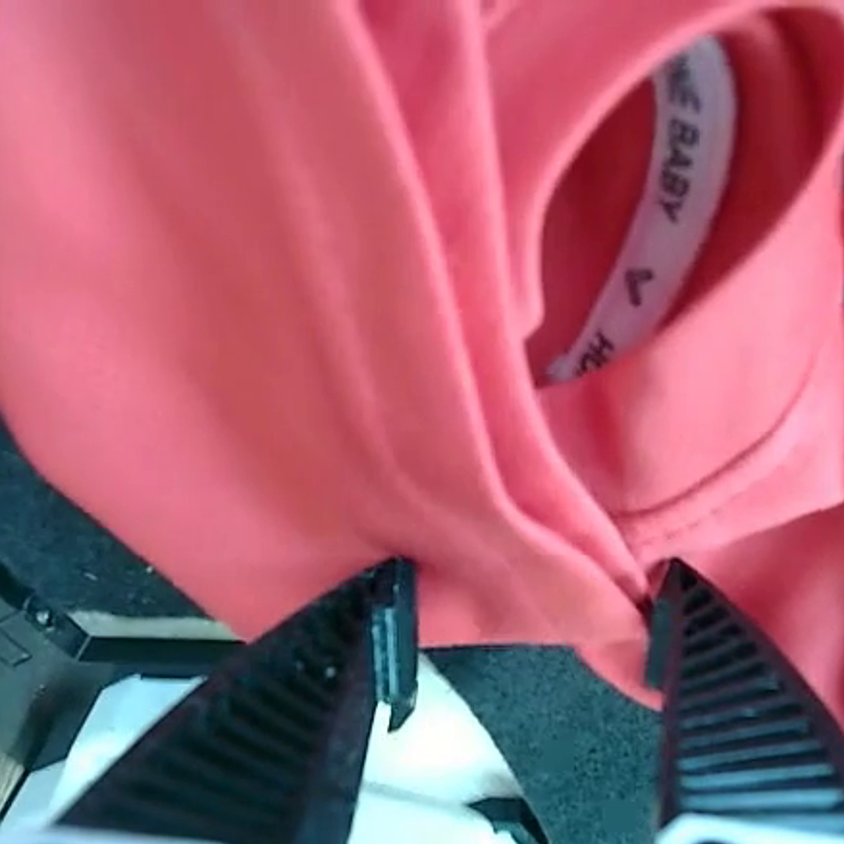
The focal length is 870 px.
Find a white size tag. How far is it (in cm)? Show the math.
Pixel: (692, 85)
Endpoints: (607, 360), (720, 45)
Apparent size = √((720 − 607)² + (360 − 45)²) = 335 px
Physical size ≈ 4.2 cm
Depth = focal length × physical size ÷ apparent size = 870 × 4.2 ÷ 335 = 10.9 cm
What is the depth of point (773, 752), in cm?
8.9
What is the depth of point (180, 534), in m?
0.145
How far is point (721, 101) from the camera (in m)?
0.100
